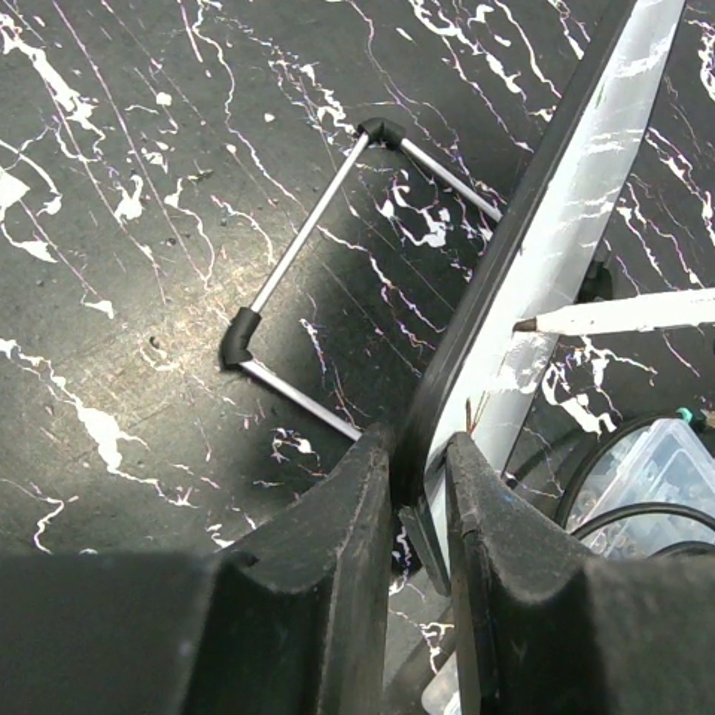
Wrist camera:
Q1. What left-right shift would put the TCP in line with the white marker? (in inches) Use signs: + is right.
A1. +2.7

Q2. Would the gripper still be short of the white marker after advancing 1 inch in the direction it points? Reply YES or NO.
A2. YES.

